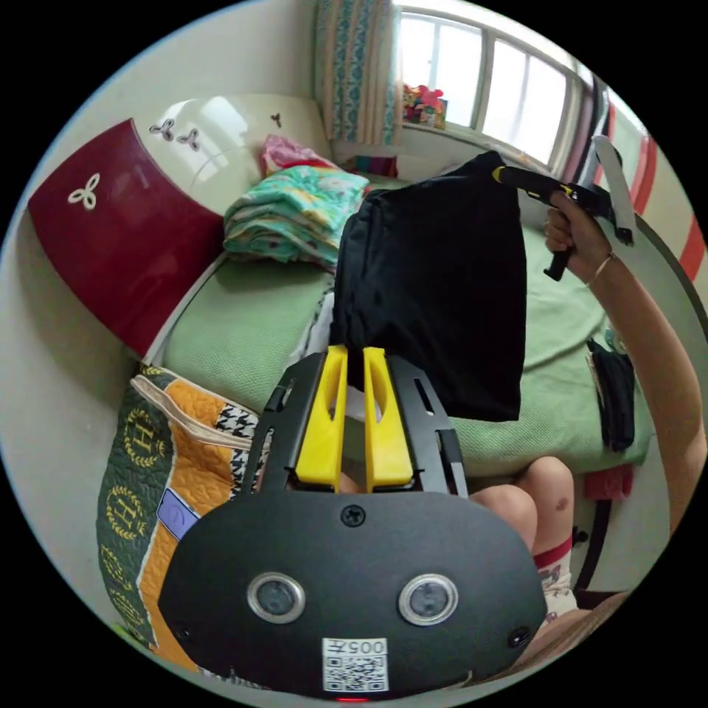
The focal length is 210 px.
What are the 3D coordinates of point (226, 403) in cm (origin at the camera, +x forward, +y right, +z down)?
(37.0, -27.1, 9.3)

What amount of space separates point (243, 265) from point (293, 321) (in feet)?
1.024

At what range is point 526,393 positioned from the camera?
1.359 ft

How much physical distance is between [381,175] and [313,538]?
1773 mm

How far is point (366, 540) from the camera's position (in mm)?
41

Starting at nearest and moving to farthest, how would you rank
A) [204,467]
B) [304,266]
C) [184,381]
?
[204,467] < [184,381] < [304,266]

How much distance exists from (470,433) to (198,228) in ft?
2.871

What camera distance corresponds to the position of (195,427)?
30.5 centimetres

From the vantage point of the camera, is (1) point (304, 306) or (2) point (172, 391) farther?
(1) point (304, 306)

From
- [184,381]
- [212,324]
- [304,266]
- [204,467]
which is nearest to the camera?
[204,467]

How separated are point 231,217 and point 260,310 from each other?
1.050ft

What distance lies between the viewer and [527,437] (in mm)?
365

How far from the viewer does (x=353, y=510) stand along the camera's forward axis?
49 mm

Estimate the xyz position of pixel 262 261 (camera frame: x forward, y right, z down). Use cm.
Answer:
(57.8, -30.4, -30.8)

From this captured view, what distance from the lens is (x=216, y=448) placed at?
0.302m

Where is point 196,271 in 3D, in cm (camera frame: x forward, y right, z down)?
(45.6, -46.3, -24.8)

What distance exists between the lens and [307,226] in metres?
0.481

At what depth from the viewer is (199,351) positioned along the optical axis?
406 mm

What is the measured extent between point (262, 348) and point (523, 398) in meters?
0.637

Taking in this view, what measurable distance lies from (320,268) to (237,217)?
30.0cm

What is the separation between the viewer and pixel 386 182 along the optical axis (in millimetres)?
1073

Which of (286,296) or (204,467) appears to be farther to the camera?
(286,296)

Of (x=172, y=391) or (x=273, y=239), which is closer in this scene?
(x=172, y=391)
